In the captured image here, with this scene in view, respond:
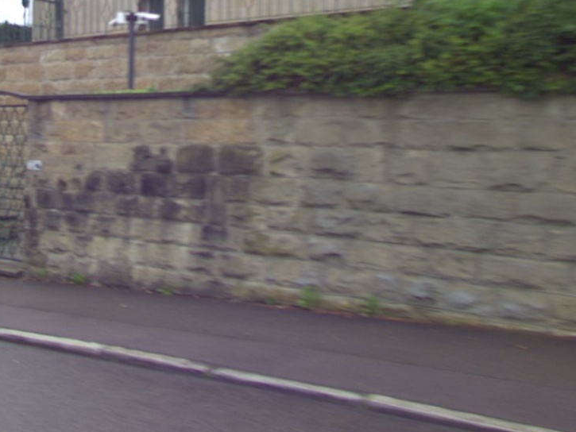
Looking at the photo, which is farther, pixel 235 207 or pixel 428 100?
pixel 235 207

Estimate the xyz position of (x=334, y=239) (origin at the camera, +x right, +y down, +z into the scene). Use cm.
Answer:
(43, 22, 827)

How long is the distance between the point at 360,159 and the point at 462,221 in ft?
3.59

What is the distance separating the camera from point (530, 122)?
750 cm

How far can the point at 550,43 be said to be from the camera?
23.5 ft

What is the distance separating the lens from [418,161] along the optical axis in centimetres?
793

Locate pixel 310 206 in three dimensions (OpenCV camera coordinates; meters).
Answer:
(0.20, -0.10, 8.41)

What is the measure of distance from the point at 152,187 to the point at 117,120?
967 mm

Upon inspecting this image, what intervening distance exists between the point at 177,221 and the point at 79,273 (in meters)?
1.60

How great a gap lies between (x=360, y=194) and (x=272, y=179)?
0.93 metres

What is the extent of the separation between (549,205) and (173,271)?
3918mm

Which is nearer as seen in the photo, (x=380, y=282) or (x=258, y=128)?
(x=380, y=282)

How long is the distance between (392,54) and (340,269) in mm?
2102

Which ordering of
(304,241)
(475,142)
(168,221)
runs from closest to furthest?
1. (475,142)
2. (304,241)
3. (168,221)

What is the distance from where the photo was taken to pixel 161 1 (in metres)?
15.1

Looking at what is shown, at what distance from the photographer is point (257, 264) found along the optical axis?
8.66 metres

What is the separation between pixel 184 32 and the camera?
12.8 m

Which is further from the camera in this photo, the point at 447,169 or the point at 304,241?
the point at 304,241

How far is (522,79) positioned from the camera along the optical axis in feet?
24.3

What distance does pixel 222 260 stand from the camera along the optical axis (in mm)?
8916

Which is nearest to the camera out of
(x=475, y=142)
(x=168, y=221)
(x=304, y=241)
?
(x=475, y=142)

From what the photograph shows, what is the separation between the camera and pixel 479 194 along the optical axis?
7.68m

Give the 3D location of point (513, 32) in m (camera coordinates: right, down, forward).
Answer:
(1.85, -1.54, 7.32)
